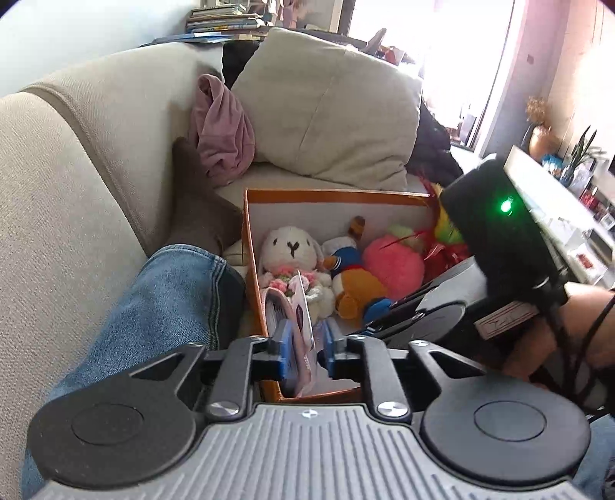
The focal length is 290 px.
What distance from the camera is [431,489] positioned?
1.42 inches

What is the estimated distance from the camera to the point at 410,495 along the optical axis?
0.119 feet
